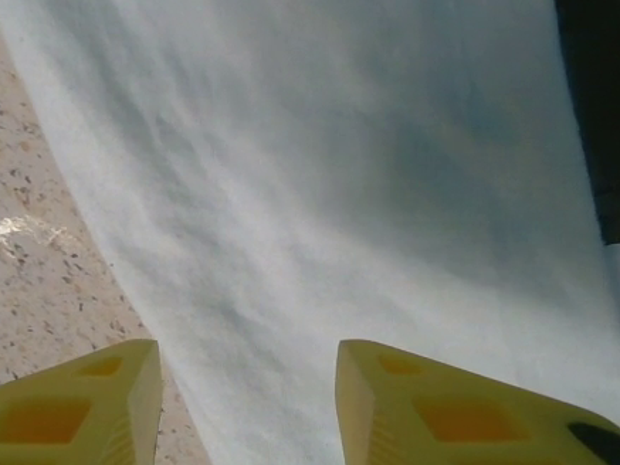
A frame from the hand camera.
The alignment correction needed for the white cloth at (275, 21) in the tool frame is 0.6 cm to the right and 4.8 cm up.
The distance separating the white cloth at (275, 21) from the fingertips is 6.3 cm.
